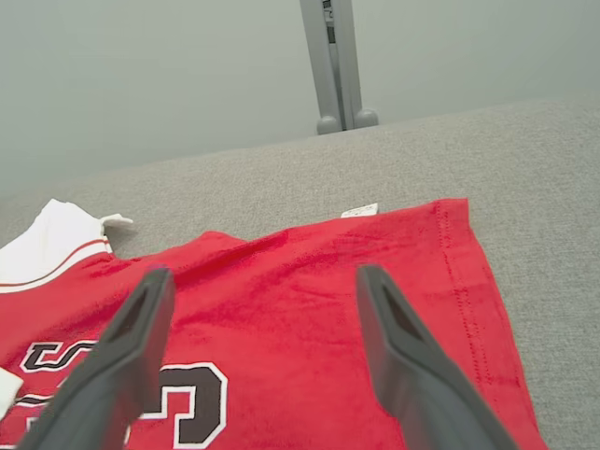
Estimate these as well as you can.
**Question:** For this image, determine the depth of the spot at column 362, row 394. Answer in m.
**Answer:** 0.228 m

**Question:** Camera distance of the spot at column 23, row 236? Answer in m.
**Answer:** 0.413 m

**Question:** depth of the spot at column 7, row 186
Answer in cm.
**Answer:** 99.3 cm

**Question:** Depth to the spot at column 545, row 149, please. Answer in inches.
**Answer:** 15.2 in

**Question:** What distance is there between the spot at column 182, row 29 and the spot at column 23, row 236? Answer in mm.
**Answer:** 524 mm

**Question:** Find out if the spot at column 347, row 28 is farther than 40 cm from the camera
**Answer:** Yes

